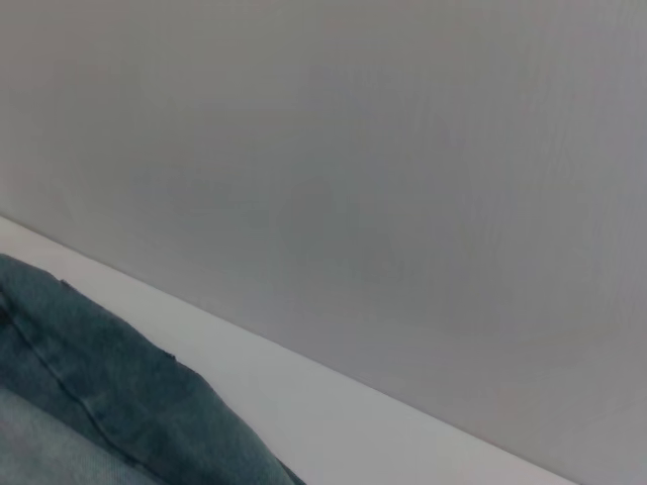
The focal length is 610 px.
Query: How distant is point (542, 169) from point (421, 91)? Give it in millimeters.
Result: 73 millimeters
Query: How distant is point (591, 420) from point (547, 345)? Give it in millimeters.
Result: 47 millimeters
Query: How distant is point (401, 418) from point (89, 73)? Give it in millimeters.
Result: 333 millimeters
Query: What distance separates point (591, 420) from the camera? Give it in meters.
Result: 0.328 meters, roughly.
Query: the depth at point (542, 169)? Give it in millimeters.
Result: I'd say 296 millimeters.
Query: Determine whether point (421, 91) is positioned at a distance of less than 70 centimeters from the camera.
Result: yes
